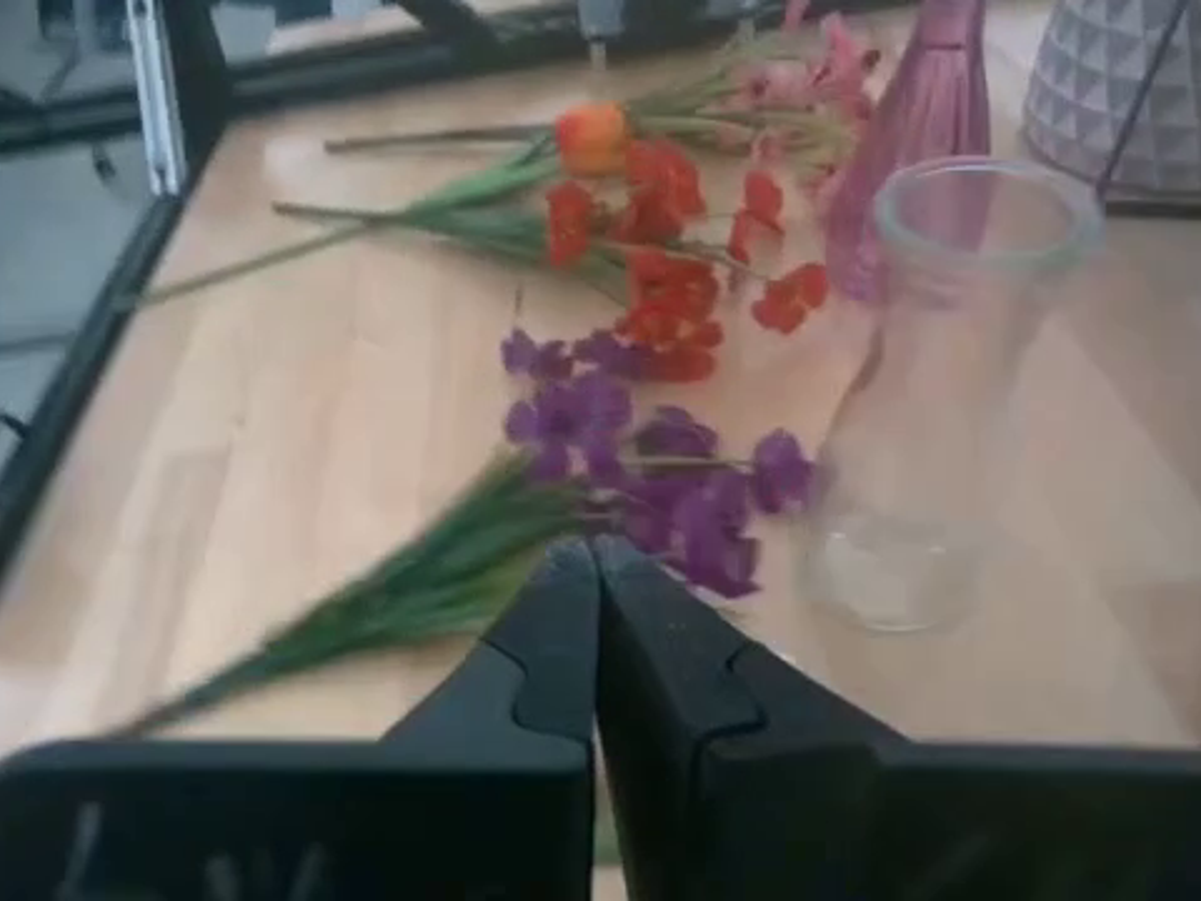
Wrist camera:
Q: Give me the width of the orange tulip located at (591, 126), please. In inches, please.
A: 1.7
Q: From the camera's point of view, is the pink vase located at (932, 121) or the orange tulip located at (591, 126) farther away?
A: orange tulip
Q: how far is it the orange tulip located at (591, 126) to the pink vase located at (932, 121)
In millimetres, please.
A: 195
